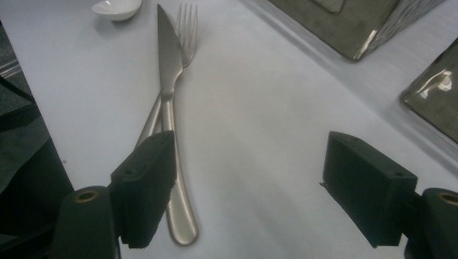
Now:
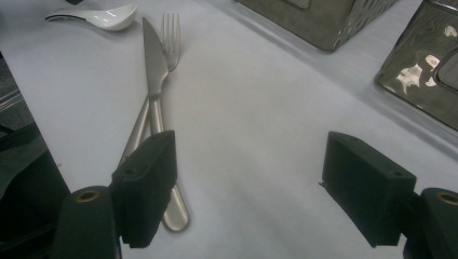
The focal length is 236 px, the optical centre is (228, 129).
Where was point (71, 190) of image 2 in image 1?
[75, 188]
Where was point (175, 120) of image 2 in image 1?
[187, 123]
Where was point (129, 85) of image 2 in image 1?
[139, 79]
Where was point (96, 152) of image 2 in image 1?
[103, 151]
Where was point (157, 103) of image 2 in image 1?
[169, 103]
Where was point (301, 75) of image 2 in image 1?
[323, 84]
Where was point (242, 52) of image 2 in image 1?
[262, 53]
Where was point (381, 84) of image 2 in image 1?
[407, 103]
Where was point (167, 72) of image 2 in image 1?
[182, 69]
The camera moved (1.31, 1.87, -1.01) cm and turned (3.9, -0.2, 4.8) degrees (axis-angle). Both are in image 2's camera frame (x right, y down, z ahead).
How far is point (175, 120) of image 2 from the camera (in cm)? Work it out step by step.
Same point in image 1: (187, 123)
Lens distortion: small
Without the rotation = (187, 123) rotated by (-3.9, 0.2, -4.8) degrees = (188, 142)
Shift in y = 142 - 120 = 22 px
Pixels from centre = 142 - 129 = 13 px
Depth = (focal length · move down - pixels from centre · move ahead) / shift = (236 · 1.87 - 13 · (-1.01)) / 22 = (441.32 - (-13.13)) / 22 = 454.45 / 22 = 20.7 cm
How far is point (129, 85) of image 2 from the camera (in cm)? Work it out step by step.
Same point in image 1: (139, 79)
Lens distortion: small
Without the rotation = (139, 79) rotated by (-3.9, 0.2, -4.8) degrees = (138, 103)
Shift in y = 103 - 85 = 18 px
Pixels from centre = 103 - 129 = -26 px
Depth = (focal length · move down - pixels from centre · move ahead) / shift = (236 · 1.87 - (-26) · (-1.01)) / 18 = (441.32 - 26.26) / 18 = 415.06 / 18 = 23.1 cm
